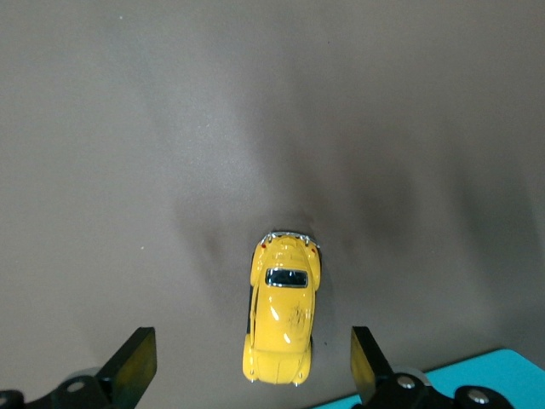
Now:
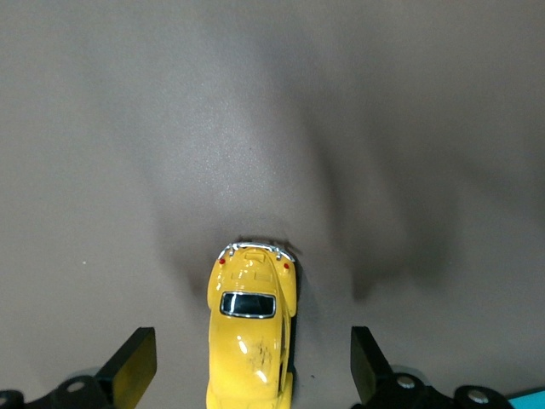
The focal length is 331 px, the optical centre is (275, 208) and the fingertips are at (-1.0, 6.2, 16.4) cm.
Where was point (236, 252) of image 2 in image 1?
[274, 239]
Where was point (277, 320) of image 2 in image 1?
[309, 288]
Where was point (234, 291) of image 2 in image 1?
[275, 268]
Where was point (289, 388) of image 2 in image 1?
[309, 350]
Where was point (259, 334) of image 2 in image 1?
[297, 299]
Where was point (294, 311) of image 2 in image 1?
[318, 285]
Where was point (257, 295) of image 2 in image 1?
[293, 270]
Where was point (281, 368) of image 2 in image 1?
[309, 328]
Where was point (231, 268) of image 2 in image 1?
[271, 251]
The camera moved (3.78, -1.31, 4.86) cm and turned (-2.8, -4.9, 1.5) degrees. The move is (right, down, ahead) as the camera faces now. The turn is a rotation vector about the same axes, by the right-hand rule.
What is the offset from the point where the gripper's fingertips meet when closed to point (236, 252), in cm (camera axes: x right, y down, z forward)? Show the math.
In image 1: (274, 239)
Lens distortion: small
Without the rotation = (274, 239) rotated by (2.8, 4.9, -1.5) degrees = (303, 222)
Disparity in x = 303 − 236 = 67 px
Pixels from centre = 303 − 275 = 28 px
Depth = (focal length × move right − pixels from centre × move ahead) ÷ disparity = (331 × 3.78 − 28 × 4.86) ÷ 67 = (1251.18 − 136.08) ÷ 67 = 1115.1 ÷ 67 = 16.6 cm
Right of the camera = (x − centre x) × depth ÷ focal length = (236 − 275) × 16.6 ÷ 331 = -2.0 cm
Down from the camera = (y − centre y) × depth ÷ focal length = (252 − 208) × 16.6 ÷ 331 = 2.2 cm
From the fingertips = (right, down, depth) − fingertips = (-2.0, 2.2, 16.6) − (-1.0, 6.2, 16.4) = (-1.0, -4.0, 0.2) cm
Is that point where the fingertips would close? no
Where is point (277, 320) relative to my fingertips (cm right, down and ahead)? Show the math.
In image 1: (309, 288)
Lens distortion: small
Without the rotation = (309, 288) rotated by (2.8, 4.9, -1.5) degrees = (339, 271)
Disparity in x = 339 − 277 = 62 px
Pixels from centre = 339 − 275 = 64 px
Depth = (focal length × move right − pixels from centre × move ahead) ÷ disparity = (331 × 3.78 − 64 × 4.86) ÷ 62 = (1251.18 − 311.04) ÷ 62 = 940.14 ÷ 62 = 15.2 cm
Right of the camera = (x − centre x) × depth ÷ focal length = (277 − 275) × 15.2 ÷ 331 = 0.1 cm
Down from the camera = (y − centre y) × depth ÷ focal length = (320 − 208) × 15.2 ÷ 331 = 5.1 cm
From the fingertips = (right, down, depth) − fingertips = (0.1, 5.1, 15.2) − (-1.0, 6.2, 16.4) = (1.1, -1.1, -1.2) cm
Is that point where the fingertips would close? maybe
